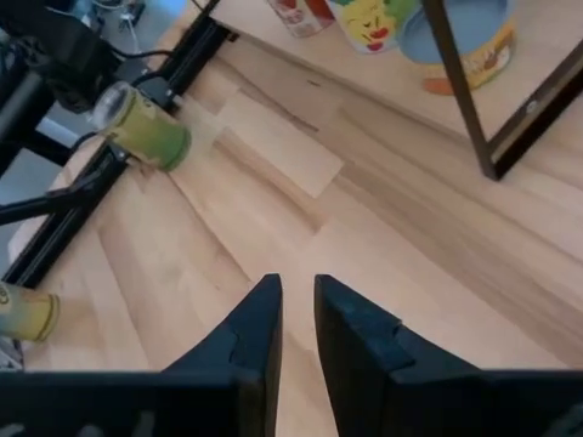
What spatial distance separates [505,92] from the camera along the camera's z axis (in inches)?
9.87

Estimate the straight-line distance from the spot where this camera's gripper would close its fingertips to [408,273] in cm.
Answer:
19.4

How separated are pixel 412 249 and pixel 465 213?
4.3 cm

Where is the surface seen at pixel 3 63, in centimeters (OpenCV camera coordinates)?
(-67.3, -36.2, 87.1)

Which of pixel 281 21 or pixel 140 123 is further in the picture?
pixel 140 123

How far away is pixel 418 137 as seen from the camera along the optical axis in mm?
324

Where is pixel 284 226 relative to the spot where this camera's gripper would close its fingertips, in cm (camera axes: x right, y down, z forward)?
(-0.9, -1.2, 25.1)

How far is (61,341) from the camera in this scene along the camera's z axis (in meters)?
0.481

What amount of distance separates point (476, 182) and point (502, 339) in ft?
0.348

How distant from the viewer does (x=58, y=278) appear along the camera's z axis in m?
0.545

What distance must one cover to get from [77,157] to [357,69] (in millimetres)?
546

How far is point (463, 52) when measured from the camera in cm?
23.6

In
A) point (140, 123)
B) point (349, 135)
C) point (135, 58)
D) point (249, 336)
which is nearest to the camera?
point (249, 336)

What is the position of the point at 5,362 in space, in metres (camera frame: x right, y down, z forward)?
(-0.394, 0.198, 0.512)

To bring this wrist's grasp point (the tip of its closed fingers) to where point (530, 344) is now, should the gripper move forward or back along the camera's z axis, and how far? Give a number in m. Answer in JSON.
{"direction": "forward", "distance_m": 0.124}

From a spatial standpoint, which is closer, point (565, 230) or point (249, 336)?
point (249, 336)

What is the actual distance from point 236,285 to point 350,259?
11.4 centimetres

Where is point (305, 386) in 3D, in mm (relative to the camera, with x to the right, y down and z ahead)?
(10, 124, 291)

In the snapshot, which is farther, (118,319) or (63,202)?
(63,202)

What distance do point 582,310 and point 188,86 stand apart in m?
0.503

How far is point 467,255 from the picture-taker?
0.270m

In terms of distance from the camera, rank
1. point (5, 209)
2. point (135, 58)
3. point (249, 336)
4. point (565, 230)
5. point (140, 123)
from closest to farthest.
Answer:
point (249, 336) < point (565, 230) < point (140, 123) < point (5, 209) < point (135, 58)

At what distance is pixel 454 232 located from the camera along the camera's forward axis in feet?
0.919

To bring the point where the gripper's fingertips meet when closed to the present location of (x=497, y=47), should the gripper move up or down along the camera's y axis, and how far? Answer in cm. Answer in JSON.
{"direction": "up", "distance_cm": 11.9}

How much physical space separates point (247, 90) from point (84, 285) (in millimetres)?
329

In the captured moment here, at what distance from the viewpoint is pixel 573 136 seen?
10.43 inches

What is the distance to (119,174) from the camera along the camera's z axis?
56.0cm
